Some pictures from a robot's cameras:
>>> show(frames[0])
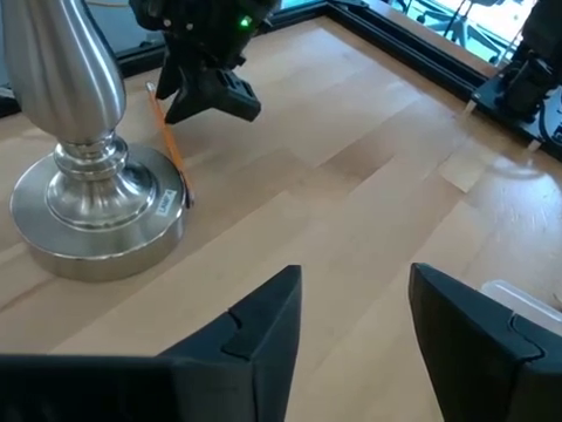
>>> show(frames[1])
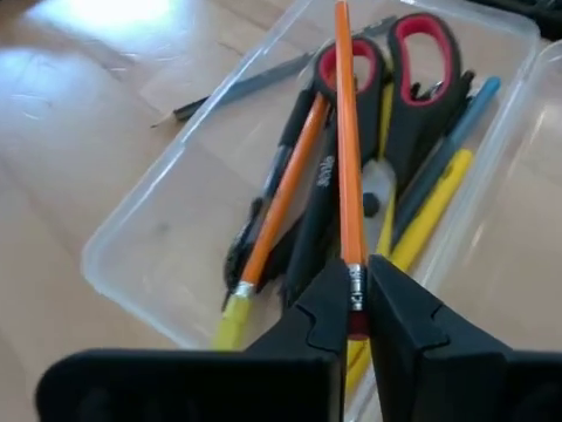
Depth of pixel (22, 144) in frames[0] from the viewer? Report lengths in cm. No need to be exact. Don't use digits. Thirty-eight centimetres.
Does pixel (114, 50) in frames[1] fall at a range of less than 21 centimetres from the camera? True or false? False.
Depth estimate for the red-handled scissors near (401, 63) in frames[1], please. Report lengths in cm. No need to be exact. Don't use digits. Nineteen centimetres.
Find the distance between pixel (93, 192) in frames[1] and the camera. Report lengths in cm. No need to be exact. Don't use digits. Twenty-four centimetres.
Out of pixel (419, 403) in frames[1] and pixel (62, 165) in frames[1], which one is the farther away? Pixel (62, 165) in frames[1].
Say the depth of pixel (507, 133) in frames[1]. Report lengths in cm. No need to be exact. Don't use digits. Twenty centimetres.
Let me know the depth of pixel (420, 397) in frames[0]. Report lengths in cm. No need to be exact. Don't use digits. Twenty-eight centimetres.
